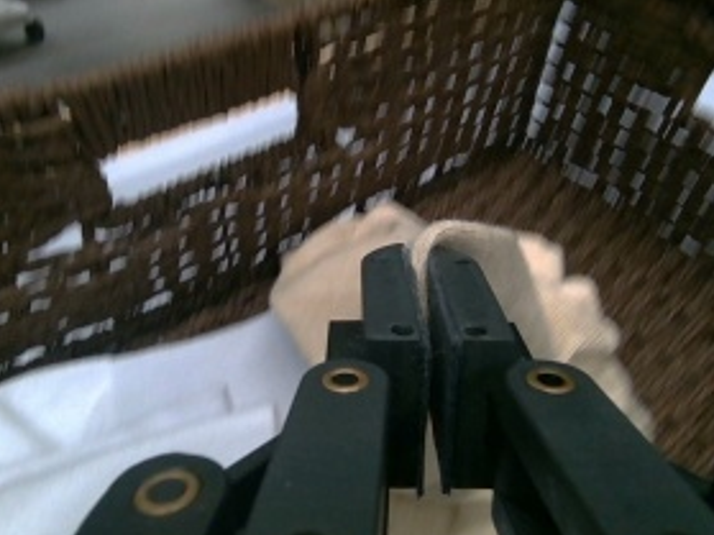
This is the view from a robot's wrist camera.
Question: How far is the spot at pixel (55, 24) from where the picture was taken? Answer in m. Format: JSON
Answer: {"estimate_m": 1.687}

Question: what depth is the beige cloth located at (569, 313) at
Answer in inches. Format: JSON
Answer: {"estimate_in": 8.6}

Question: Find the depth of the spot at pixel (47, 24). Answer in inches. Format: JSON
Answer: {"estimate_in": 66.4}

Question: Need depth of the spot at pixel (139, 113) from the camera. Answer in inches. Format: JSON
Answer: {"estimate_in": 7.0}

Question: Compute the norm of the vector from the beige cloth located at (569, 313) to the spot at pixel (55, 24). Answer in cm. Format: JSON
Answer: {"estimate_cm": 194.1}

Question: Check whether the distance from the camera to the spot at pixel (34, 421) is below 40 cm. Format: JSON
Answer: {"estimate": true}

